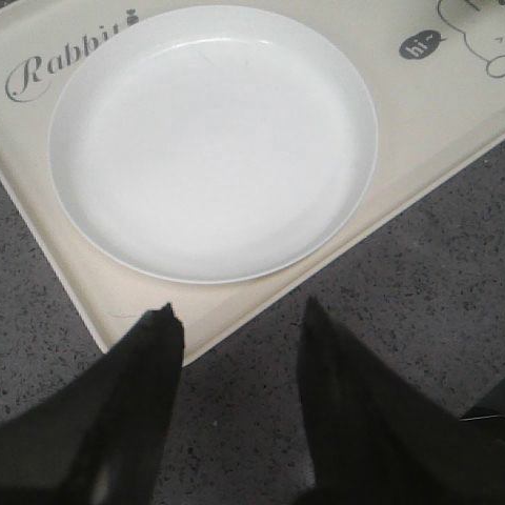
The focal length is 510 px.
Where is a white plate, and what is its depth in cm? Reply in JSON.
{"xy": [214, 132], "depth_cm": 31.3}
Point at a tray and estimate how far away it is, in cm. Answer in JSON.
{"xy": [450, 94], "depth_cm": 32.0}
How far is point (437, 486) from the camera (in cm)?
6.1
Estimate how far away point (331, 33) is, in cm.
34.4
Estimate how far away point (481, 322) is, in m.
0.264
